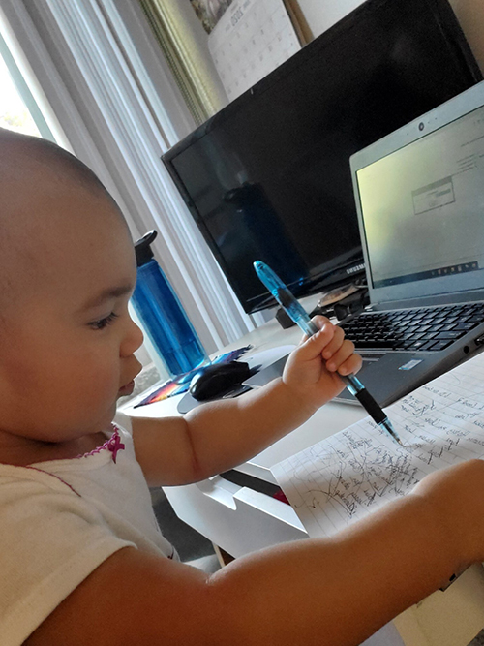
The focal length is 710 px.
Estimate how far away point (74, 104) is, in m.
1.532
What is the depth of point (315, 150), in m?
1.050
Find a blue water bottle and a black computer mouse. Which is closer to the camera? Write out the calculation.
Blue water bottle: pixel (165, 314), depth ≈ 129.9 cm
Black computer mouse: pixel (218, 380), depth ≈ 93.8 cm
Depths: 93.8 < 129.9
Answer: black computer mouse
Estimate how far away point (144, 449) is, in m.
0.807
